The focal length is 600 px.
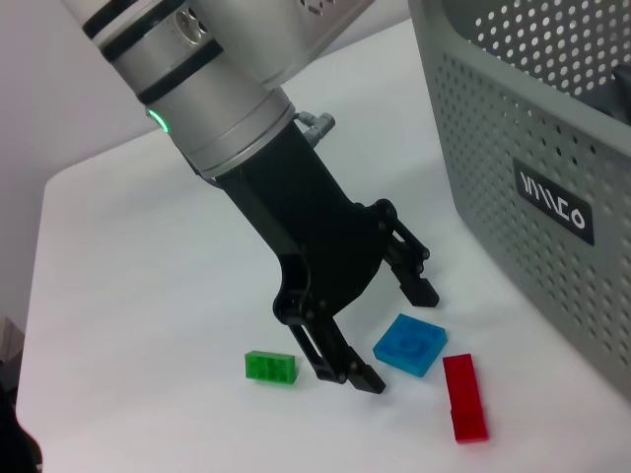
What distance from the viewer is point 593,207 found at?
0.24 m

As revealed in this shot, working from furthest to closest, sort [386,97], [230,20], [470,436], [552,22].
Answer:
[386,97] > [552,22] > [470,436] > [230,20]

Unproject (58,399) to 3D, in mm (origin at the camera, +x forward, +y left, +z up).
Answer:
(423, 184, -112)

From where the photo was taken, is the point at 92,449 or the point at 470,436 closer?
the point at 470,436

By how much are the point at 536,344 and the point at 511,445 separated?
64 mm

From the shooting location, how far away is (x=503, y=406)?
1.031ft

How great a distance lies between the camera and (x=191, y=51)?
0.786 feet

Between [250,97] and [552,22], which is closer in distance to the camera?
[250,97]

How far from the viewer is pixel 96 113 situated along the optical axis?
27.56 inches

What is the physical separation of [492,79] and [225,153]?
120 millimetres

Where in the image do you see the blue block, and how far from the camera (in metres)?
(409, 345), 0.351 metres

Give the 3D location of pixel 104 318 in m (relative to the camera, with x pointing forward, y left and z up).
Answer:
(0.477, 0.172, -0.063)

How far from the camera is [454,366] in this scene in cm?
32.9

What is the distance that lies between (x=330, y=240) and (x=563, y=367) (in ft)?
0.47

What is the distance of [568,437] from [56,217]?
1.773 feet

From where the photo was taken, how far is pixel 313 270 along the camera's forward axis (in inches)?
11.21

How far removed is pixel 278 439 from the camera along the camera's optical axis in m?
0.34

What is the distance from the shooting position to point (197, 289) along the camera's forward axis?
1.539ft
